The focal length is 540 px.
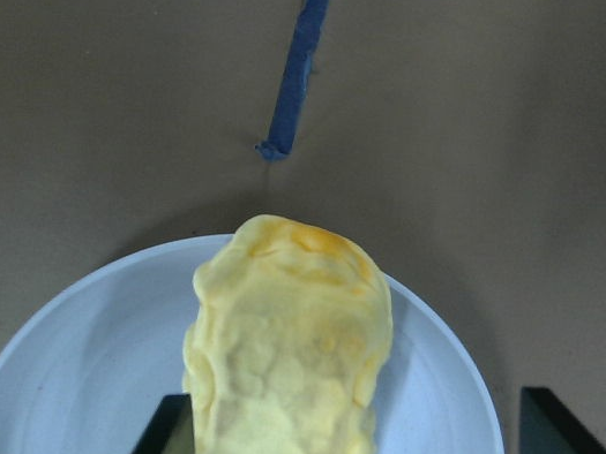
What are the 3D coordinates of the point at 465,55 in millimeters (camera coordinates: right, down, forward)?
(64, -68, 209)

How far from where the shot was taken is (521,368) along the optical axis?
0.229 m

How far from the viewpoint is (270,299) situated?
0.530 ft

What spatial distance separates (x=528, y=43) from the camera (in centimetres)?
21.0

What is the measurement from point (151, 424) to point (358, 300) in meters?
0.067

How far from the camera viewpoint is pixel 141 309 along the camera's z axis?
20.7 cm

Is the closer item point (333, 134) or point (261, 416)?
point (261, 416)

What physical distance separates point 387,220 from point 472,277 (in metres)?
0.043

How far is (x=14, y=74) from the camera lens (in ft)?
0.662

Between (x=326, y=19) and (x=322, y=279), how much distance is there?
10.5cm

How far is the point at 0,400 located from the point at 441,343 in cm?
16.1

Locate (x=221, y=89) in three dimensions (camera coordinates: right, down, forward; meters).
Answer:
(-0.032, -0.053, 0.206)

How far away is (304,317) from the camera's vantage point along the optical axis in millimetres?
160

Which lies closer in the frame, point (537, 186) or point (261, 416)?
point (261, 416)

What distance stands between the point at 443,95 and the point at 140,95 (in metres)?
0.118

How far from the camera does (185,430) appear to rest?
0.140 metres

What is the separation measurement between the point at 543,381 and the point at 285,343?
0.132 m

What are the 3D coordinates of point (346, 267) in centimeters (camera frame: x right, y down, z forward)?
(1.4, 1.3, 16.7)

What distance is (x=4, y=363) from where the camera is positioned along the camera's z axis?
188mm

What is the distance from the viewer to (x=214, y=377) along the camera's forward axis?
0.163 metres
